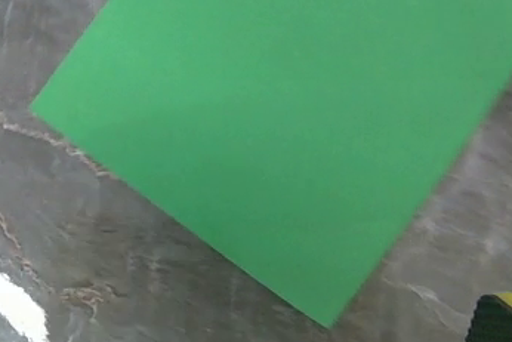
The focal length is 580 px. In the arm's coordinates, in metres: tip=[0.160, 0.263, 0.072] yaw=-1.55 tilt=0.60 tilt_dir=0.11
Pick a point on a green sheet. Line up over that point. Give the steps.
Green sheet: at (284, 74)
Where the gripper would land: (219, 265)
Gap right in the image ≈ 0.017 m
Gap up in the image ≈ 0.050 m
Image right, in the arm's axes = (cos(yaw), sin(yaw)) = (cos(-1.55), sin(-1.55)) = (0.021, -1.000)
Image up, in the arm's axes = (-sin(yaw), cos(yaw)) = (1.000, 0.021)
Move = gap right × image right + gap up × image up = 0.017 × (0.021, -1.000) + 0.050 × (1.000, 0.021) = (0.050, -0.016) m
Goal = tip + move = (0.160, 0.263) + (0.050, -0.016) = (0.210, 0.247) m
Length of the move = √(0.050² + (-0.016)²) = 0.052 m
Already lined up (within 0.02 m)? 0.052 ≥ 0.02, so no
